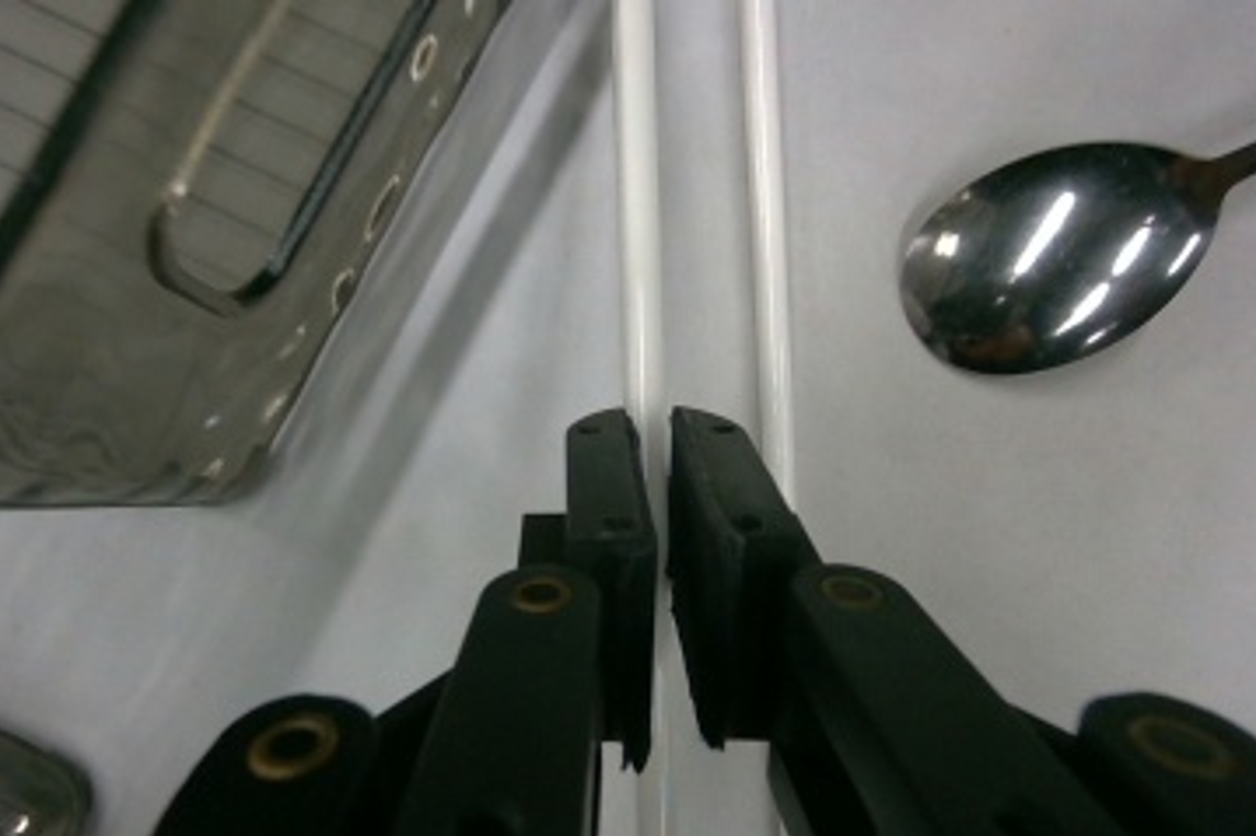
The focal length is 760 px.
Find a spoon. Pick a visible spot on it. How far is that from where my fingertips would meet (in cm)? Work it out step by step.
Where the fingertips would meet: at (652, 471), depth ≈ 11.4 cm
Spoon: at (1058, 253), depth ≈ 13.3 cm
Ahead = object depth − fingertip depth = 13.3 − 11.4 = 1.9 cm
Right of the fingertips ≈ 7.3 cm
Down from the fingertips ≈ -3.7 cm
Straight-line distance = √(ahead² + right² + down²) = √(1.9² + 7.3² + (-3.7)²) = 8.4 cm
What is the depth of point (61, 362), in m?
0.078
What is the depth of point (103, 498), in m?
0.099
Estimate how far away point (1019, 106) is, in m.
0.146
